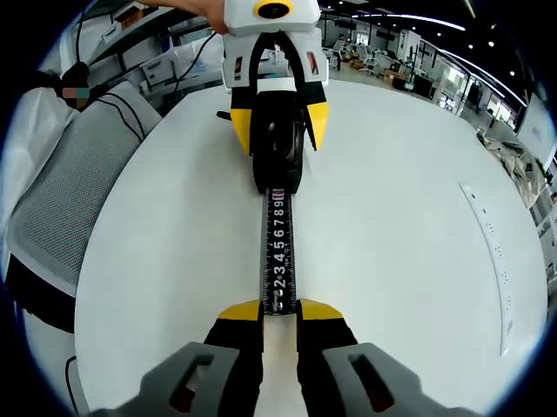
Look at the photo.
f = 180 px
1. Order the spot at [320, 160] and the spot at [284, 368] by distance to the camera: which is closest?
The spot at [284, 368].
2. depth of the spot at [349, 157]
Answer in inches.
8.3in.
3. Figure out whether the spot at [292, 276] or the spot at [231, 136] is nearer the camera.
The spot at [292, 276].
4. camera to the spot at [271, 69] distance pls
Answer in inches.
29.0in.
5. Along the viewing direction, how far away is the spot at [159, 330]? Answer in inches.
4.2in.
